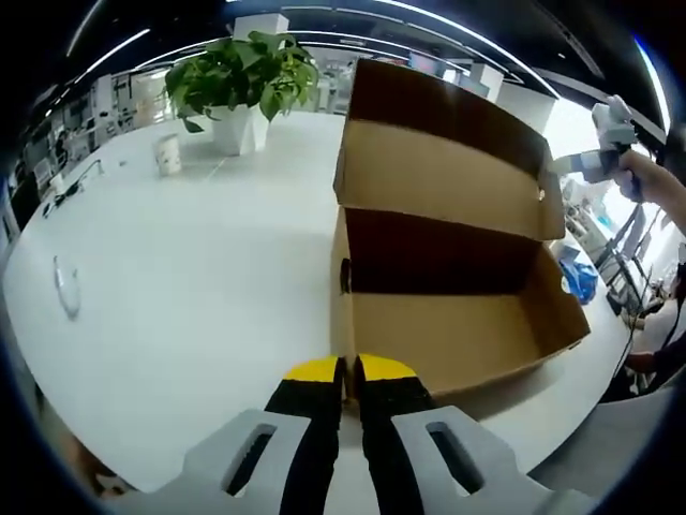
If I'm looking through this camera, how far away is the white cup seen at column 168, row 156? 331 mm.
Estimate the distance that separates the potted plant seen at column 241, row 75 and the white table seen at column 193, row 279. 370 mm.
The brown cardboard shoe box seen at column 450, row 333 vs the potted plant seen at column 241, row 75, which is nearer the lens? The brown cardboard shoe box.
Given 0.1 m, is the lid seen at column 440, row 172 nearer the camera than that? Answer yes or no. No.
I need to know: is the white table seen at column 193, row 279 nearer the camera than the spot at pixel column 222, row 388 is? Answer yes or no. No.
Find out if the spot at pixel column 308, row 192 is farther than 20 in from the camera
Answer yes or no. No.
